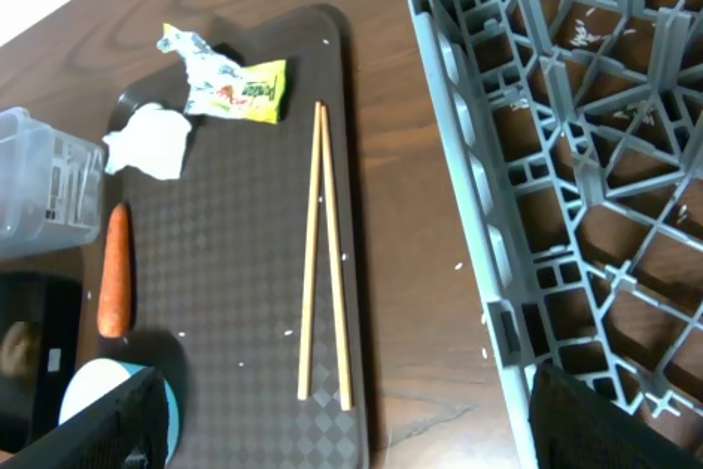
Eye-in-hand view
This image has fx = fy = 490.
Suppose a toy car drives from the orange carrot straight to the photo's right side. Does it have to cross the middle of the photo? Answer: Yes
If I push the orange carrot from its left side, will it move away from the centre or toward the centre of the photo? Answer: Toward the centre
